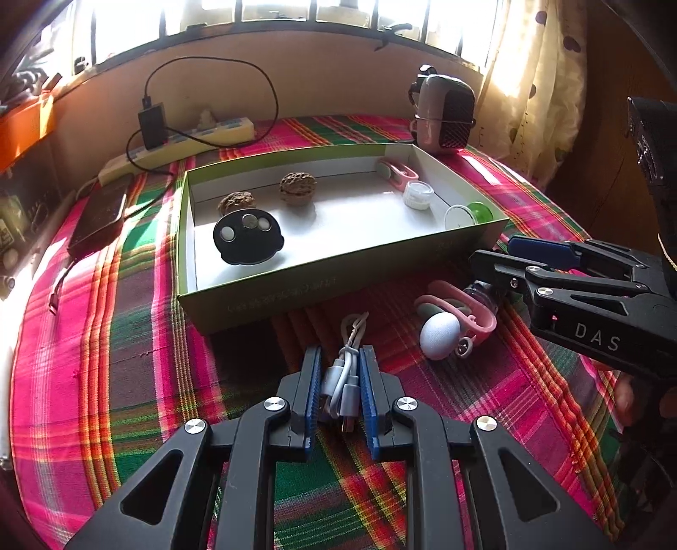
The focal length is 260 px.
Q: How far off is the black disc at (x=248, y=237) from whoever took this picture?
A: 16 centimetres
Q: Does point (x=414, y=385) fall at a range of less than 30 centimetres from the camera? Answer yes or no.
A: Yes
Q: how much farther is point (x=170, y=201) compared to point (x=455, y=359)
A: 8 centimetres
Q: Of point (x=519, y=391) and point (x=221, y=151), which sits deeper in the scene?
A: Point (x=221, y=151)
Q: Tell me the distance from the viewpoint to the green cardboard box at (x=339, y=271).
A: 14 centimetres
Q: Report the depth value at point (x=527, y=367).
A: 13 centimetres
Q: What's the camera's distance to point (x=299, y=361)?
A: 13 centimetres
